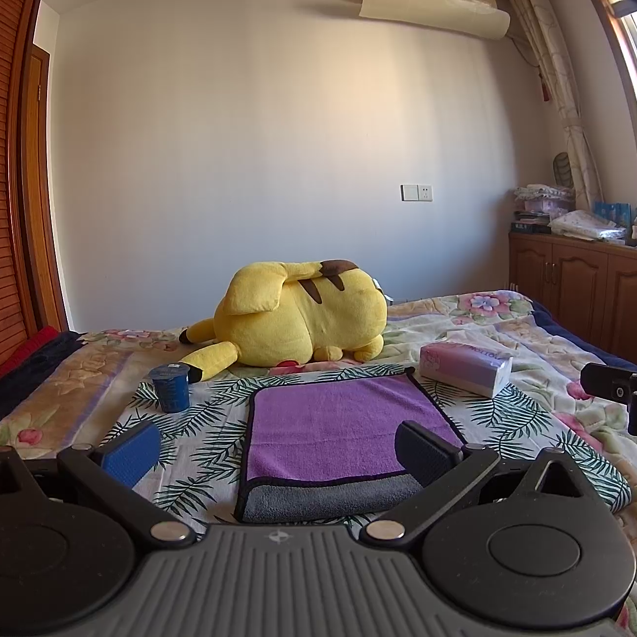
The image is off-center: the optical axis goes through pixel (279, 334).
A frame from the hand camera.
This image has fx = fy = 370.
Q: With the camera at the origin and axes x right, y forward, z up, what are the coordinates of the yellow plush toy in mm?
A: [83, 783, 62]
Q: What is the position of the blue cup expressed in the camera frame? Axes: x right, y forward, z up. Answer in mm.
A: [-175, 555, -62]
